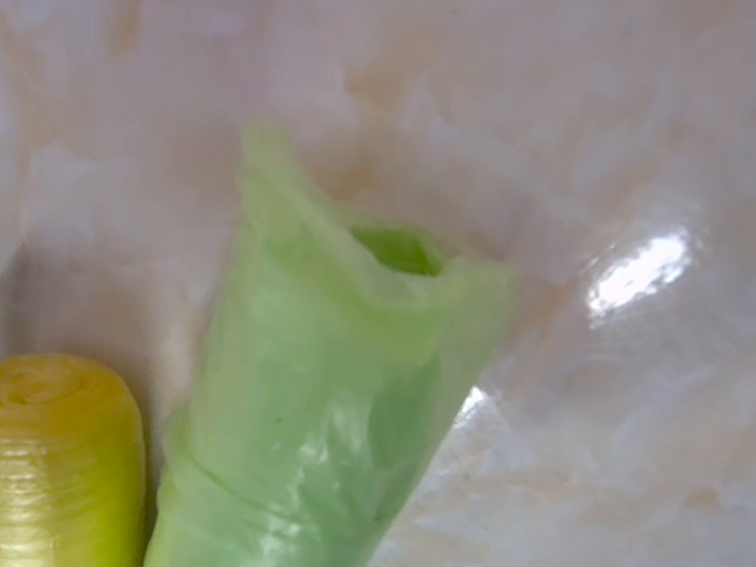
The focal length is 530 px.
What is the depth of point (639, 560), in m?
0.134
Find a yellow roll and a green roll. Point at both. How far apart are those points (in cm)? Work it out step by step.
Yellow roll: at (37, 424), depth ≈ 11.6 cm
Green roll: at (353, 334), depth ≈ 7.8 cm
Offset across the image ≈ 6.9 cm
Depth offset = 11.6 - 7.8 = 3.8 cm
Total distance = √(offset across the image² + depth offset²) = √(6.9² + 3.8²) = 7.9 cm
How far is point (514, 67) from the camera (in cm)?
10.2
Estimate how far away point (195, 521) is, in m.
0.102
